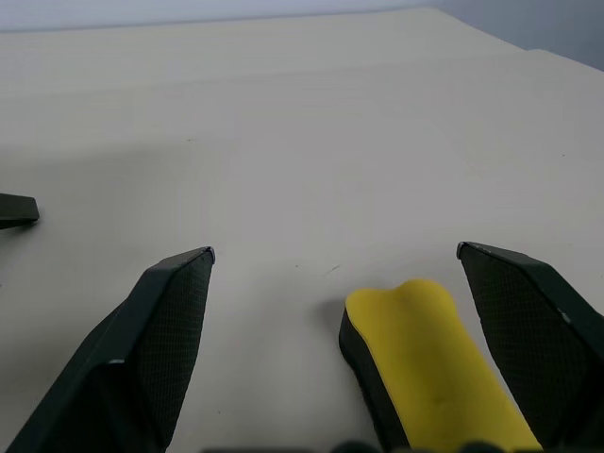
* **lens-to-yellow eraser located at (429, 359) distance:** 12cm
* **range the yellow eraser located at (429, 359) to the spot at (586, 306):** 6cm
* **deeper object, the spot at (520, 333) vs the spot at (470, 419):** The spot at (470, 419)
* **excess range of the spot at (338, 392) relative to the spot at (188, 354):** 4cm
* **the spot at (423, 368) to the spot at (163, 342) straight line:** 8cm
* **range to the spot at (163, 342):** 7cm
